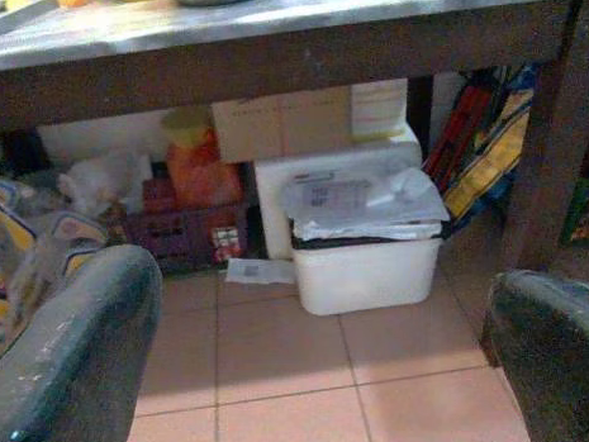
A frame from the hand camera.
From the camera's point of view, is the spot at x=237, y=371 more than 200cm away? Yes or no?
No
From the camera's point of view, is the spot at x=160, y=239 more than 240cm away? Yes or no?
No
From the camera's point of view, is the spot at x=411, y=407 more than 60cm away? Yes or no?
Yes
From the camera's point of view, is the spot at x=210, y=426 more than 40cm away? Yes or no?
Yes
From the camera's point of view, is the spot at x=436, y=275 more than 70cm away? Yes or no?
Yes
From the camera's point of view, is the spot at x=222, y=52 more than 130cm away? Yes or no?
No
